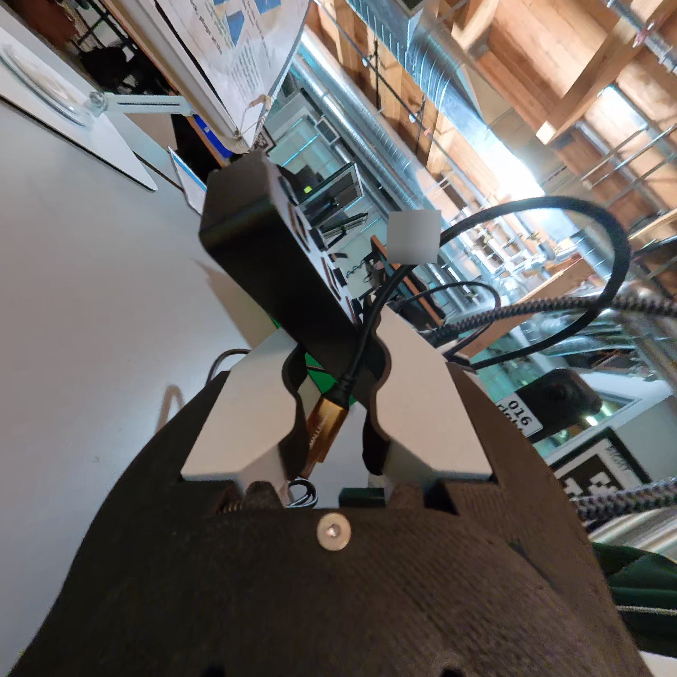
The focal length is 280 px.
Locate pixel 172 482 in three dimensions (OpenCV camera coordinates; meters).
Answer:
(-0.036, 0.031, 0.061)

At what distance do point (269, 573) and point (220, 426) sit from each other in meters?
0.04

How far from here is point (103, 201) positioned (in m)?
0.27

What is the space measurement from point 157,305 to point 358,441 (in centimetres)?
35.0

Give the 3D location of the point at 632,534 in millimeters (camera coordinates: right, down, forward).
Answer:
(2271, 1512, 2197)

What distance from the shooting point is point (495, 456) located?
0.07 m

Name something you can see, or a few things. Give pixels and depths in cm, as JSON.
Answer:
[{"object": "white table", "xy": [91, 293], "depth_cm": 18.4}]

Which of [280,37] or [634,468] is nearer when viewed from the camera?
[280,37]

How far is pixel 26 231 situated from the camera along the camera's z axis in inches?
6.72

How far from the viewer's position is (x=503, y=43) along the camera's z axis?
107.94 inches

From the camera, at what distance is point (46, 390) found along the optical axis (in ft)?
0.41

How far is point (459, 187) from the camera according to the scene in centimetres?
490.3

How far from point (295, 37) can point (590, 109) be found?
3.42m

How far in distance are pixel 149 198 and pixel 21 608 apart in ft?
1.36

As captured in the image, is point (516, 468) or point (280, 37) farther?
point (280, 37)

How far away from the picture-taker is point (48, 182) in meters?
0.22

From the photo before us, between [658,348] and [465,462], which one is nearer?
[465,462]

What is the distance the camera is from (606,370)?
333.9cm
